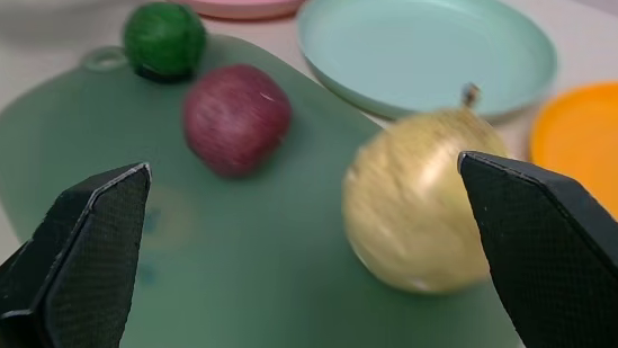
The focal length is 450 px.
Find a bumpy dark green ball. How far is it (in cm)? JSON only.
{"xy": [164, 34], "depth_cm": 28.9}
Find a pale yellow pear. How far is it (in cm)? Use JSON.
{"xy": [410, 225], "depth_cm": 16.9}
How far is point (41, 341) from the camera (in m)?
0.056
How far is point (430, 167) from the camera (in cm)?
16.6
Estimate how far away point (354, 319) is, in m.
0.199
